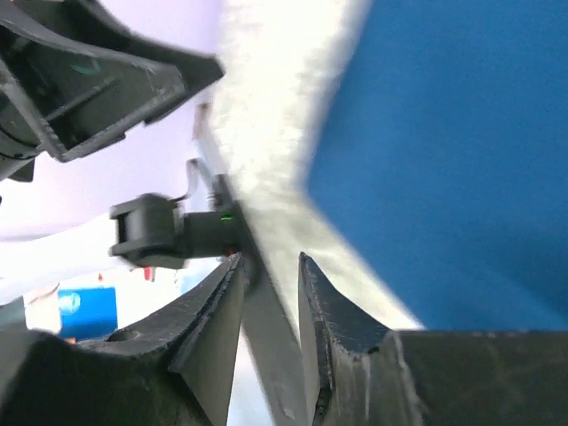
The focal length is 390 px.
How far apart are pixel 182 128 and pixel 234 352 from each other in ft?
2.237

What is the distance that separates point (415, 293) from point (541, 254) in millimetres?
73

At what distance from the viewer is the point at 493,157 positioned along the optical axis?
161mm

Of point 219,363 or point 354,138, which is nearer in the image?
point 219,363

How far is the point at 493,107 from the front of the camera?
159 millimetres

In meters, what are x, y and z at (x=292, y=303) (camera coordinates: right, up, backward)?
(0.008, -0.090, -0.389)

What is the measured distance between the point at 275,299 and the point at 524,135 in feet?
1.030

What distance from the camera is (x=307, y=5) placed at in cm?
33.4

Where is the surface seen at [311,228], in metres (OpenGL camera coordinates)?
(0.024, -0.014, -0.345)

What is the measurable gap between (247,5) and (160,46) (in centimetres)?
25.2

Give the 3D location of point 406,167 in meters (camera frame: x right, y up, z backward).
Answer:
(0.064, 0.024, -0.207)

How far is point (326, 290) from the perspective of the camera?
0.105 meters

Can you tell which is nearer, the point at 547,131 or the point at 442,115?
the point at 547,131

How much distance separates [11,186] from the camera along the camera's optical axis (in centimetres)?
71.2

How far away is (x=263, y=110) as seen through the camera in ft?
1.435

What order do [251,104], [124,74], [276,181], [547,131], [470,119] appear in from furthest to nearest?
[251,104] → [276,181] → [124,74] → [470,119] → [547,131]

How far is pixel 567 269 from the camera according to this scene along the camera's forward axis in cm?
13.9

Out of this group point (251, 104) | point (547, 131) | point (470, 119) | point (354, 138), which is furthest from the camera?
point (251, 104)

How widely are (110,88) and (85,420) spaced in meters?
0.215

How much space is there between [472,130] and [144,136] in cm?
67.0

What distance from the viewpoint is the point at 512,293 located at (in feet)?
0.520

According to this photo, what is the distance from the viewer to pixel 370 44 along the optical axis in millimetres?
225
